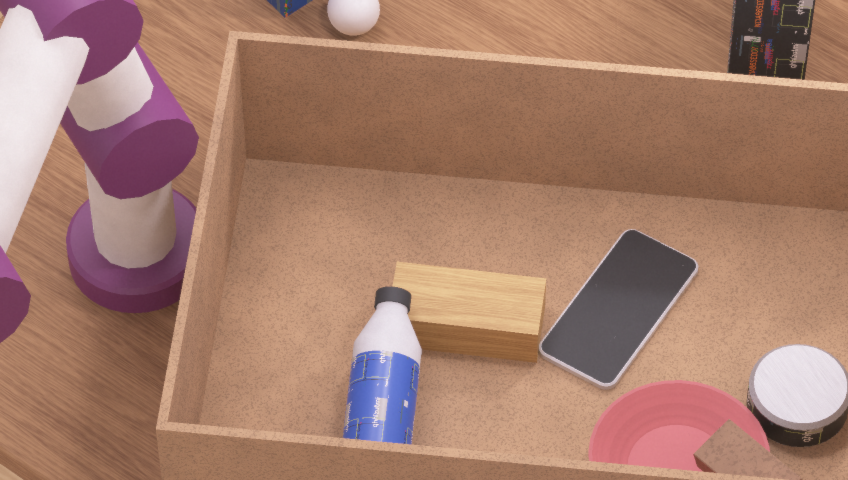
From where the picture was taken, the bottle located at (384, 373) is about 2.9m away.
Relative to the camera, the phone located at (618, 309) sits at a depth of 3.0m.
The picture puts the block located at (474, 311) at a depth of 3.0m.
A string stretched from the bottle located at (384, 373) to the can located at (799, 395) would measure 0.3m.
